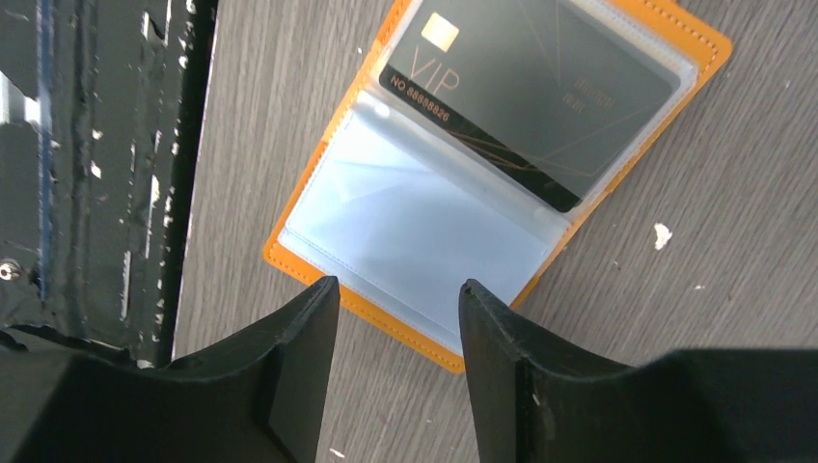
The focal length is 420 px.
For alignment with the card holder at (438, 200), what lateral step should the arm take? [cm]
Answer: right by 1.6
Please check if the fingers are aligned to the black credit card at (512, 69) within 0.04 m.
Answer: no
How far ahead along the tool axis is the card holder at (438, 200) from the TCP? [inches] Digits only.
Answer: 1.2
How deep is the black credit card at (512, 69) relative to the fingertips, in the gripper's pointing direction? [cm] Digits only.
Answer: 5.2
